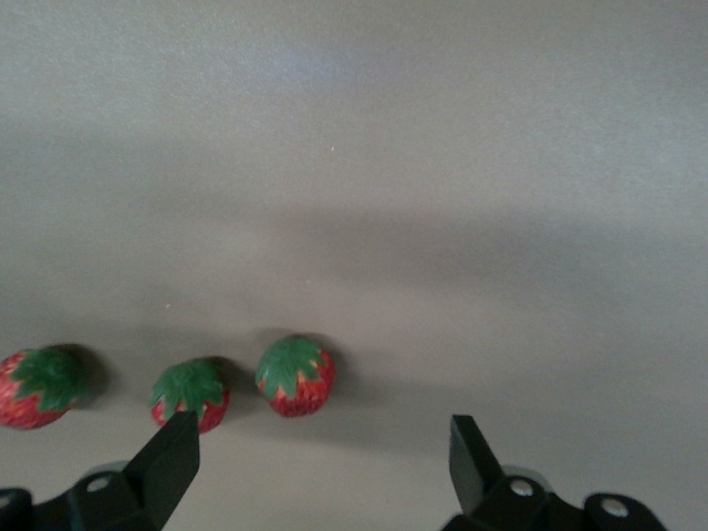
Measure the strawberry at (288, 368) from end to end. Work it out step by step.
Actual size: about 3.2 cm
Endpoints: (268, 348), (324, 404)
Apparent size = sqrt((324 - 268)^2 + (404 - 348)^2) = 79 px
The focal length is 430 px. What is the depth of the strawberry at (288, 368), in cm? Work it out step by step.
Distance = focal length * actual size / apparent size = 430 * 3.2 / 79 = 17.4 cm
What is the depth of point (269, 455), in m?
0.205
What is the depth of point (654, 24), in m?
0.158
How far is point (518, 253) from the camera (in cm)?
18.0
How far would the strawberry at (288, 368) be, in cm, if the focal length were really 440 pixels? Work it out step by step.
Distance = focal length * actual size / apparent size = 440 * 3.2 / 79 = 17.8 cm
